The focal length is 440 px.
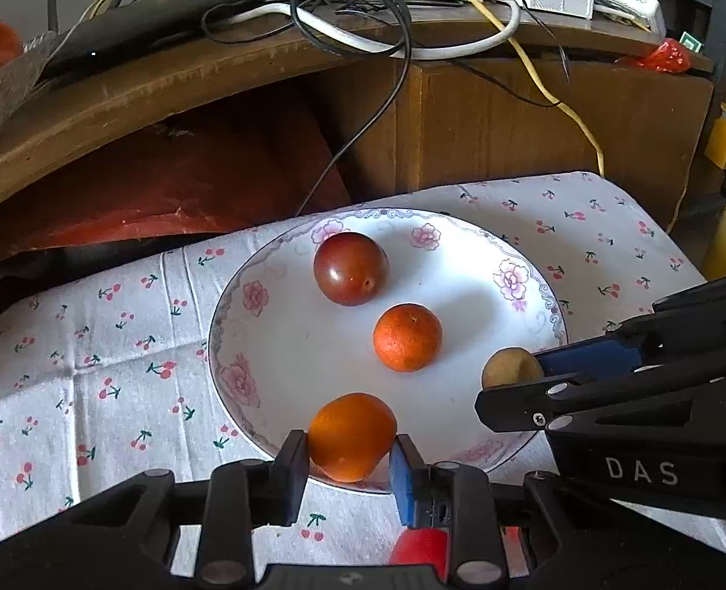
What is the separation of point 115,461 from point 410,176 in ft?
0.93

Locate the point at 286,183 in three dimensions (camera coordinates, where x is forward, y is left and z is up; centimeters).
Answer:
(38.9, 7.0, 10.3)

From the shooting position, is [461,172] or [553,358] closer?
[553,358]

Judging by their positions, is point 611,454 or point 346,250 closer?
point 611,454

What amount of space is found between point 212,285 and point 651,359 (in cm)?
24.7

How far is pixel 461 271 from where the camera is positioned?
0.27m

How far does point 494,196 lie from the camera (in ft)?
1.05

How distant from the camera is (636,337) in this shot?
140 mm

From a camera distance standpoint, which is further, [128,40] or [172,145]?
[172,145]

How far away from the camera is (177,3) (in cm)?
27.8

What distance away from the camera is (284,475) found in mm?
104

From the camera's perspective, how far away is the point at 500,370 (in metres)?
0.17

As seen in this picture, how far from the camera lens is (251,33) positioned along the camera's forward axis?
238mm

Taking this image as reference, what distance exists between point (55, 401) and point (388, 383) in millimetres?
202

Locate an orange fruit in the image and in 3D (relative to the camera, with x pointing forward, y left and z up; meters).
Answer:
(352, 436), at (0.138, 0.003, -0.046)

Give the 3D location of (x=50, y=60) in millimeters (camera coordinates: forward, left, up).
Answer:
(234, 235, 190)

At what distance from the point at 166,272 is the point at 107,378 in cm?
8.4

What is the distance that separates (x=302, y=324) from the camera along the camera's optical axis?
0.805ft
